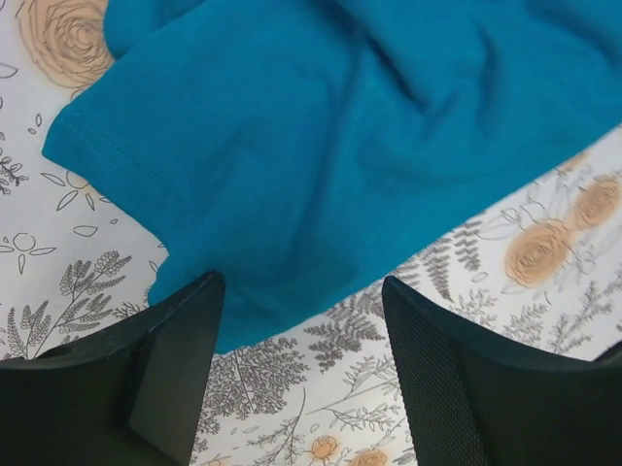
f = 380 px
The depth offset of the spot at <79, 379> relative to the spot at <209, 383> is -6 inches.
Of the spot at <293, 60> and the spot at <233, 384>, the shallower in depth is the spot at <293, 60>.
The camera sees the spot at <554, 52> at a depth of 6 inches.
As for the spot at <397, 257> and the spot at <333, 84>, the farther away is the spot at <397, 257>.
